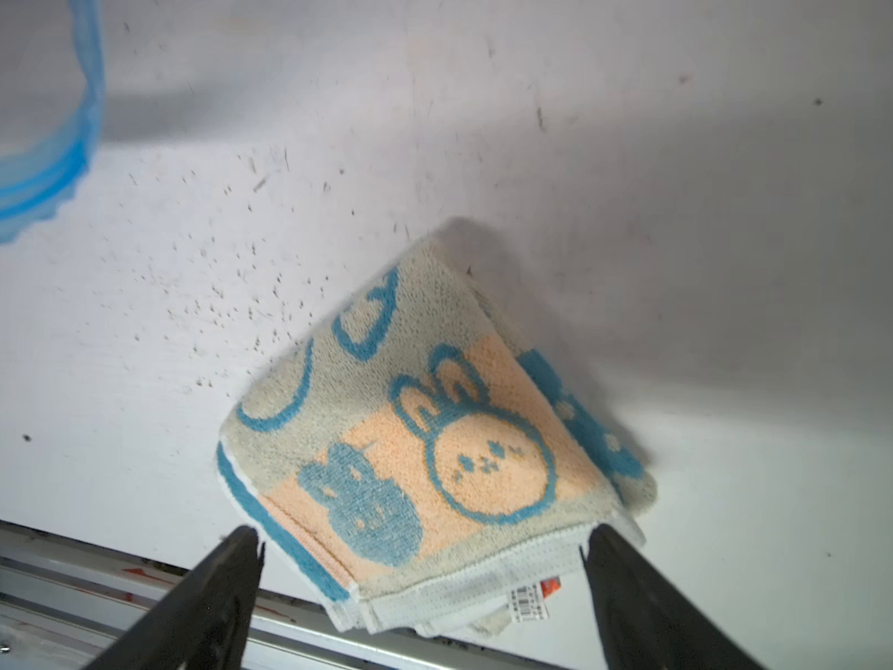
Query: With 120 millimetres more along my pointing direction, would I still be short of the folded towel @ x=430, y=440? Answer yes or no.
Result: No
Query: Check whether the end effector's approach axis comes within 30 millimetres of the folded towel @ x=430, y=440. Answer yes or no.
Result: Yes
